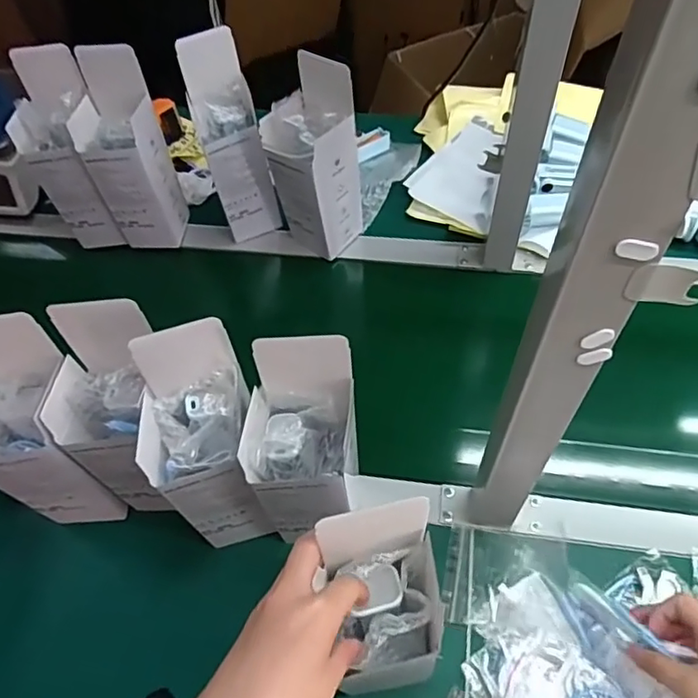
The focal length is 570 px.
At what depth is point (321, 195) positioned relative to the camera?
67.2 cm

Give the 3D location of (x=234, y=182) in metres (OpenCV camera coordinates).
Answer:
(-0.145, -0.211, 0.723)

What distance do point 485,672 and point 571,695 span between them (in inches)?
2.65

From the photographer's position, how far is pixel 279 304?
93.2 cm

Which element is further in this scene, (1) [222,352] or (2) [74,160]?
(2) [74,160]

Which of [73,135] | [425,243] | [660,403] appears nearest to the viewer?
[73,135]

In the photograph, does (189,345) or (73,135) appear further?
(73,135)

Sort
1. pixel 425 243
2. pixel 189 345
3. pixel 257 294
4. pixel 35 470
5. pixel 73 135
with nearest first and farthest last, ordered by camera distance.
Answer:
pixel 189 345, pixel 35 470, pixel 73 135, pixel 425 243, pixel 257 294

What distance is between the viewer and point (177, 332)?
41.5 cm

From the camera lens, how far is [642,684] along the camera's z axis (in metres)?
0.44

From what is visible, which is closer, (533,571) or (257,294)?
(533,571)

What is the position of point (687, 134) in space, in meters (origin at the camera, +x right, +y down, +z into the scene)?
(0.120, -0.076, 0.202)

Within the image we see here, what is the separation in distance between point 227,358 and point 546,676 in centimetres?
36.4

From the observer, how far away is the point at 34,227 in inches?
32.59

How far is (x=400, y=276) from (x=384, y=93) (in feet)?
2.90

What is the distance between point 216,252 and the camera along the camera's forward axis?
0.83 m

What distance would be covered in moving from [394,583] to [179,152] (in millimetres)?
798

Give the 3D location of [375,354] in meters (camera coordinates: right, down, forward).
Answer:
(0.056, 0.011, 1.189)

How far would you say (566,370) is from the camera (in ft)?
1.08

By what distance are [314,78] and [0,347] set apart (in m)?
0.41

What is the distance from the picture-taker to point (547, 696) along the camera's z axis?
1.498ft

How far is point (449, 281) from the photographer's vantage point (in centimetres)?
108.8

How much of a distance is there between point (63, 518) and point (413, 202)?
1.913 feet
